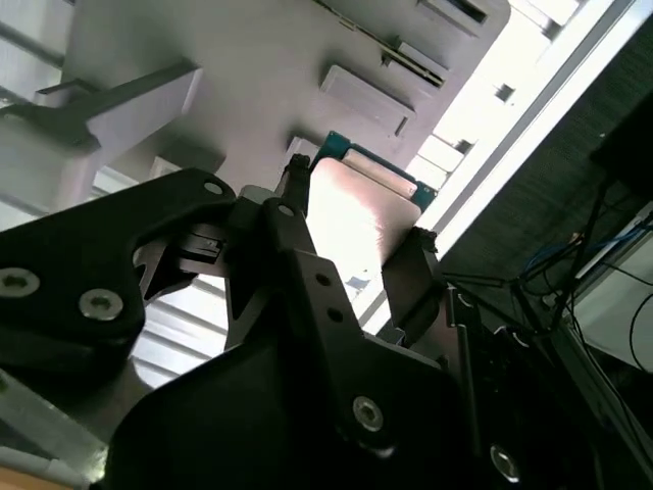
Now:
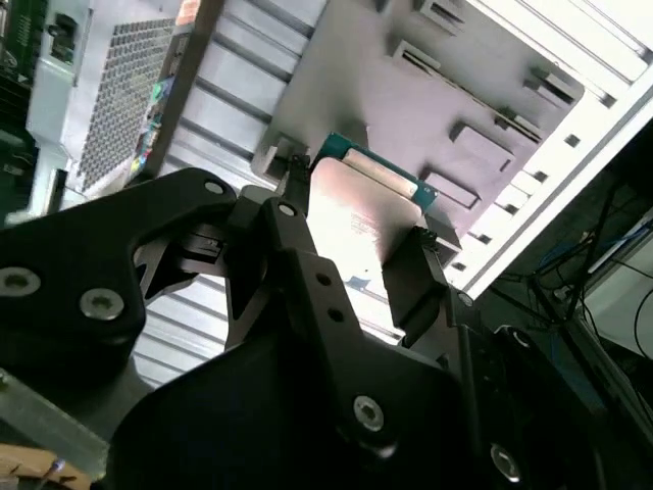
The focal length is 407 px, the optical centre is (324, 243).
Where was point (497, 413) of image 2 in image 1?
on the gripper
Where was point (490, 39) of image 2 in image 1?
out of view
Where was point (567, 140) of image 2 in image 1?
[499, 93]
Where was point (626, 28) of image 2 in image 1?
out of view
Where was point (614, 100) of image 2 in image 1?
[560, 28]
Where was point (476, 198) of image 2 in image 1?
hidden
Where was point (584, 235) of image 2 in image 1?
[573, 236]
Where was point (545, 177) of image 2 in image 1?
[469, 146]
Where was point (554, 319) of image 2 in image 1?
[537, 329]
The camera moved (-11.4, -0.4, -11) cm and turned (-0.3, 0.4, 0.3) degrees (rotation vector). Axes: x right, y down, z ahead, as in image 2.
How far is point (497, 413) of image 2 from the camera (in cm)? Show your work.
Same point in image 1: it moves with the camera, so can't triangulate
Estimated depth ≈ 7.6 cm
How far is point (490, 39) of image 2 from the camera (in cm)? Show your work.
Same point in image 1: out of view, so can't triangulate
Estimated depth ≈ 31.2 cm
